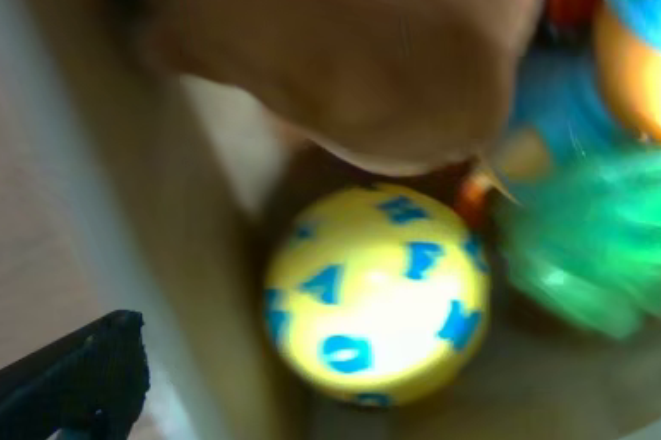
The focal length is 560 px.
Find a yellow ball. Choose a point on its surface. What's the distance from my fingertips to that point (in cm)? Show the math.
Where the fingertips would meet: pixel (396, 342), depth ≈ 9.5 cm
Yellow ball: pixel (377, 281), depth ≈ 14.7 cm
Ahead = object depth - fingertip depth = 14.7 - 9.5 = 5.2 cm
Right of the fingertips ≈ -0.6 cm
Down from the fingertips ≈ 0.2 cm
Total distance = sqrt(ahead^2 + right^2 + down^2) = sqrt(5.2^2 + (-0.6)^2 + 0.2^2) = 5.2 cm
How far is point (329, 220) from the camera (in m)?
0.159
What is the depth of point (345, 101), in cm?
13.2
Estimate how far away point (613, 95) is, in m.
0.149
